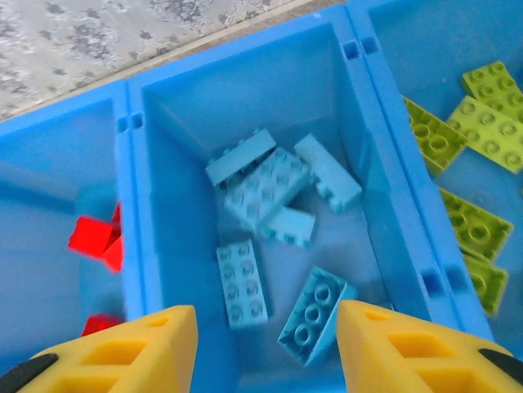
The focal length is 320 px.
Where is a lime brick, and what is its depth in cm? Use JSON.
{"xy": [489, 83], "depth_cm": 26.1}
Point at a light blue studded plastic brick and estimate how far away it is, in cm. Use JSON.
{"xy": [337, 186], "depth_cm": 24.7}
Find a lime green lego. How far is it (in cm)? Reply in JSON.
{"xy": [494, 135], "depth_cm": 24.4}
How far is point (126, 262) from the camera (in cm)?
18.4
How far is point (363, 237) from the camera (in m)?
0.262
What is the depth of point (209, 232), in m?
0.269
